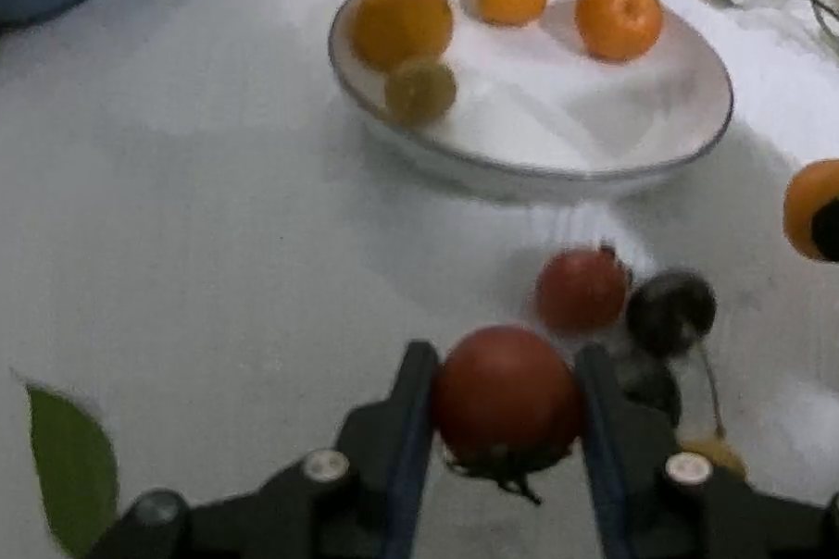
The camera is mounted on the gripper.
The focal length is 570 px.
The dark round fruit at pixel (672, 309) lands on which side, right or left, if the image is flipped top-to-bottom?
Answer:
right
Tapping the dark round fruit at pixel (672, 309) on its left edge sends it which way, toward the centre or away from the centre of the image?
Answer:
away from the centre
Pulled directly away from the camera, would the dark round fruit at pixel (672, 309) lead the way ahead of the red tomato at pixel (503, 389)?
Answer:
yes
Suppose someone insists the red tomato at pixel (503, 389) is not farther from the camera than the dark round fruit at pixel (672, 309). Are they right or wrong?
Answer:
right
